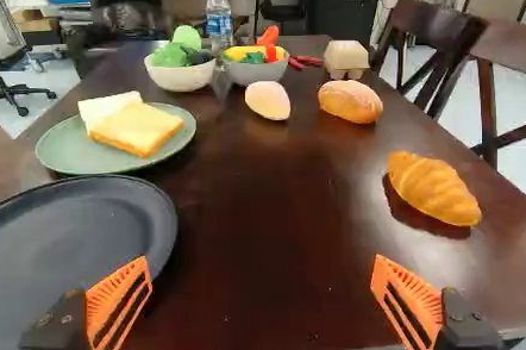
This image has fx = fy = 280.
- If pixels are streamed from the bottom row upward, does the golden croissant arrive after the bottle at (218, 18)?
(A) no
(B) yes
- (A)
- Were the photo reflected across its vertical midline, where would the empty dark plate at (41, 256) end up, right or left?
(A) left
(B) right
- (B)
- For someone facing the camera, would it be right to tell them the bottle at (218, 18) is on their right compared to the golden croissant?
(A) yes
(B) no
- (A)
- Would moving the gripper rightward in the image take it from the golden croissant toward the bottle at (218, 18)?
(A) yes
(B) no
- (B)
- If a gradient fades the image to black at its top edge, which of the golden croissant or the bottle at (218, 18) would be dimmed more?
(A) the golden croissant
(B) the bottle
- (B)
